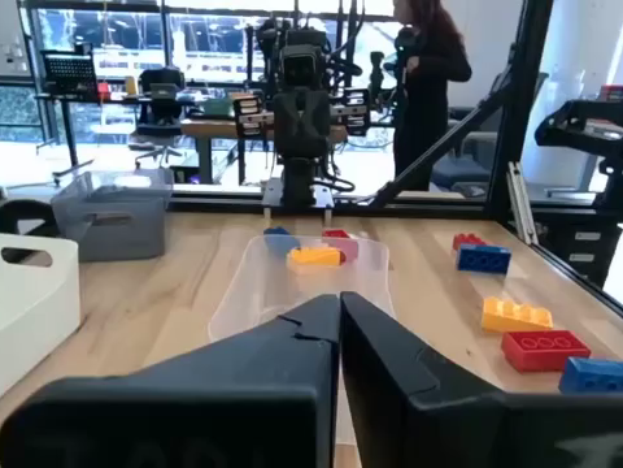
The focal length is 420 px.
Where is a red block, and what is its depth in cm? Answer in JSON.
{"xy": [537, 351], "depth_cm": 37.3}
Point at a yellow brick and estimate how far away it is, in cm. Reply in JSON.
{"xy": [506, 316], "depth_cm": 43.2}
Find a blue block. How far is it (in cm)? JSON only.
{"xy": [593, 376], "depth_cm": 33.4}
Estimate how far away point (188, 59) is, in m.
3.879
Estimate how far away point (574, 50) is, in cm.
356.8
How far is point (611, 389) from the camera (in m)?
0.332
